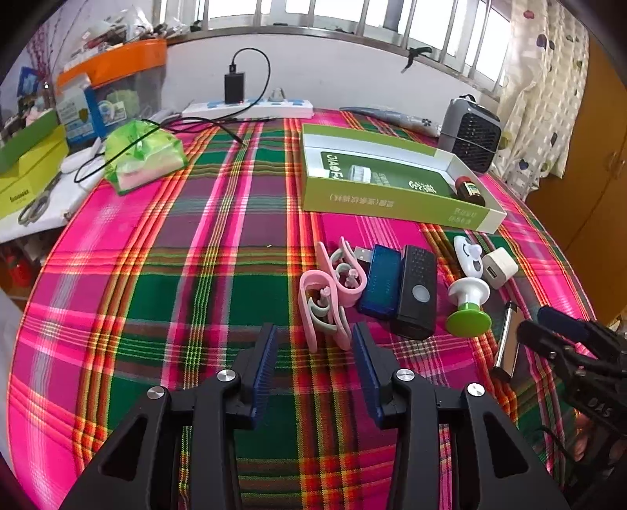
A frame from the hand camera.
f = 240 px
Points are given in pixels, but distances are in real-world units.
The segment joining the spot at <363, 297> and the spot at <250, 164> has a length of 0.199 metres.
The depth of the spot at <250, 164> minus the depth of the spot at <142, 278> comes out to 0.107 metres.
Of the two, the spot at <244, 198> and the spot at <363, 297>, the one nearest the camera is the spot at <363, 297>.
